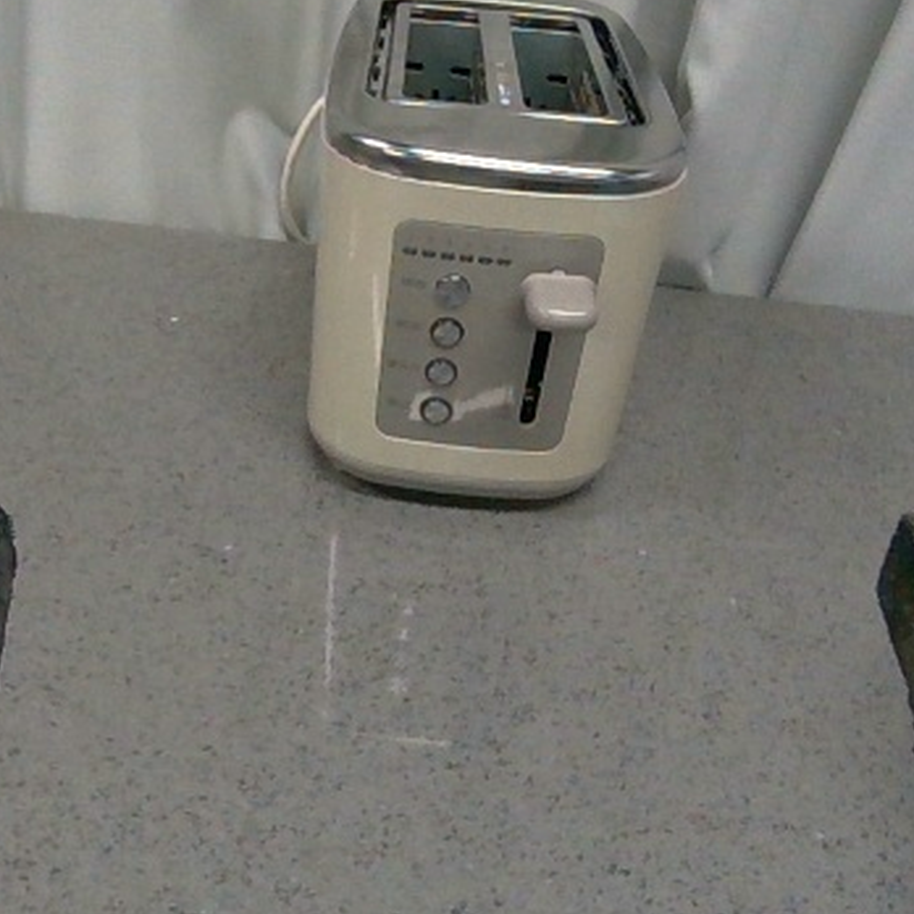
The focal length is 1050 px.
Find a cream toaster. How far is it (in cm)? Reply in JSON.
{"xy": [502, 153], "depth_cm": 40.2}
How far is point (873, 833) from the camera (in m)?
0.372
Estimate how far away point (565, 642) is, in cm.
43.5
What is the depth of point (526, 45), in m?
0.533
